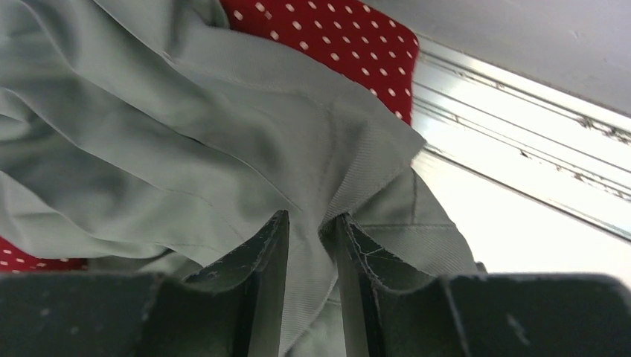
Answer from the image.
Camera-to-surface at x=148, y=194 range, in mm? Roughly is fine.
=> 189
Camera-to-surface at x=149, y=61 range, in mm? Roughly is fine.
=> 193
Camera-to-surface at x=357, y=136 range, in mm? Roughly is fine.
=> 154
Camera-to-surface at x=362, y=127 range, in mm? Roughly is fine.
=> 153
Camera-to-surface at x=563, y=247 range, in mm? Roughly is fine.
=> 230
Camera-to-surface at x=340, y=155 range, in mm? Roughly is fine.
=> 158
What's the z-distance of the surface at x=306, y=27 from the camera, in mm? Roughly is fine.
=> 164
